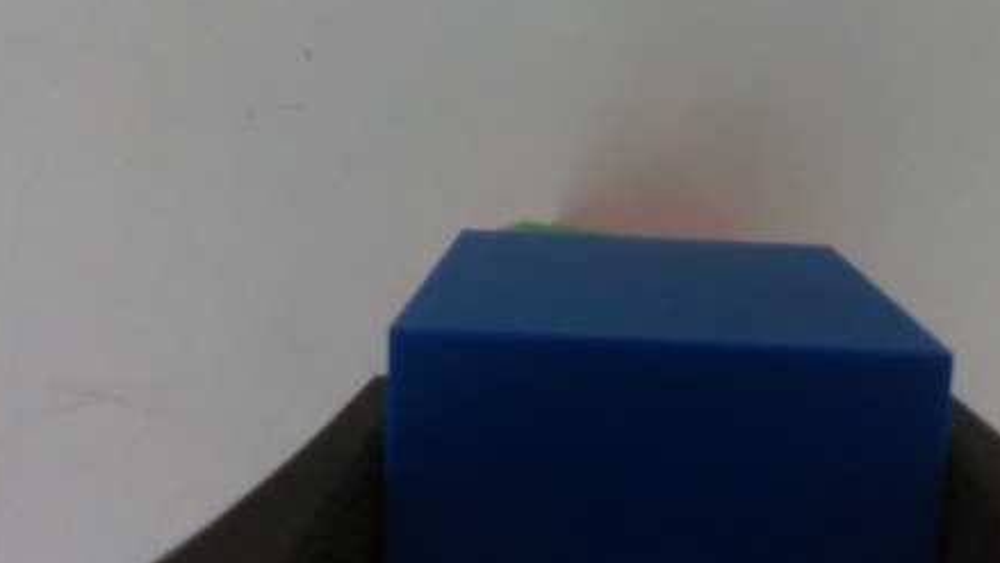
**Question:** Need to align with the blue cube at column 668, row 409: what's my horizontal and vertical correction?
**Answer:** 2 millimetres right and 16 millimetres up.

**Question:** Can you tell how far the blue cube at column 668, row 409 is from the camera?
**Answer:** It's about 100 millimetres away.

